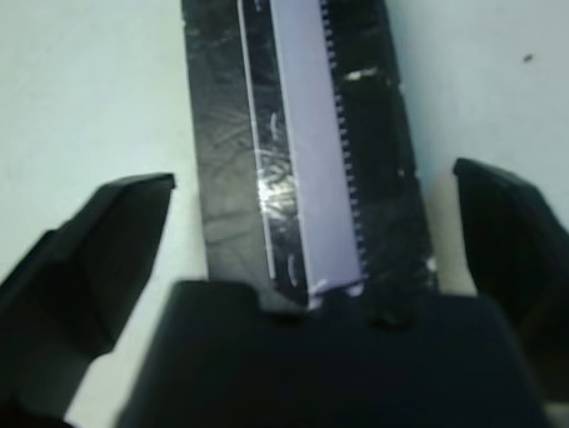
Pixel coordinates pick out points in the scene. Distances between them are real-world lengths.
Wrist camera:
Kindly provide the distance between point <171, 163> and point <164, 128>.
It's about 1.1 cm.
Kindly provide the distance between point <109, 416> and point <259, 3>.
It's about 12.1 cm.
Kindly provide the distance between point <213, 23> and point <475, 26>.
It's about 7.0 cm.
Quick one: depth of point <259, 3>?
9.1 cm, roughly.
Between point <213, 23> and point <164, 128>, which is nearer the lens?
Looks like point <213, 23>.
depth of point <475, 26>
Looks like 9.8 cm.
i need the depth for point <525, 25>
9.5 cm from the camera.
